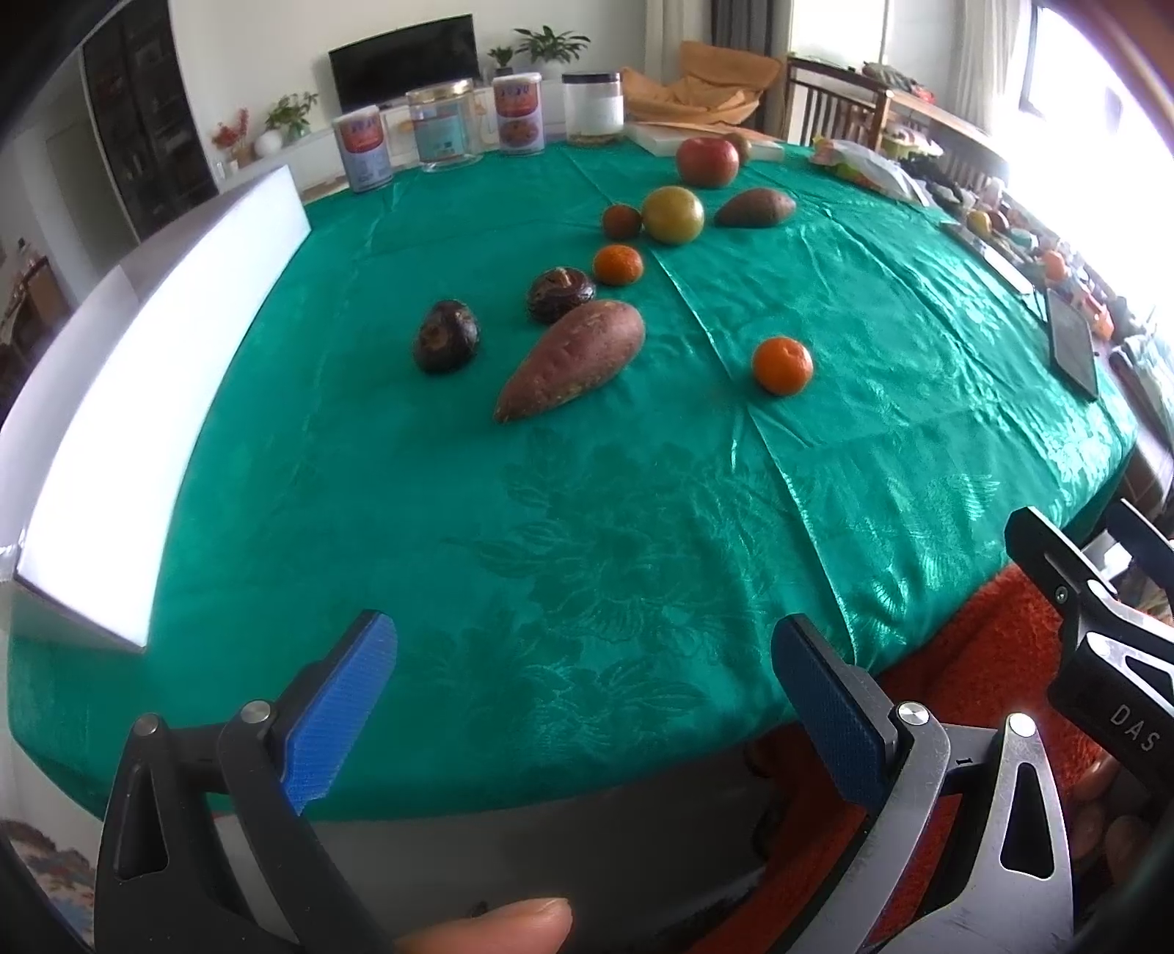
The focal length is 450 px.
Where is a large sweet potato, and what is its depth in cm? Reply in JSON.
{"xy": [588, 346], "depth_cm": 20.4}
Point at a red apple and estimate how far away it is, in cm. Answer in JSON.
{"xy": [706, 164], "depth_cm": 37.0}
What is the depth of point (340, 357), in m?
0.26
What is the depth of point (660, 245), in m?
0.32
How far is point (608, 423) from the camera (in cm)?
22.0
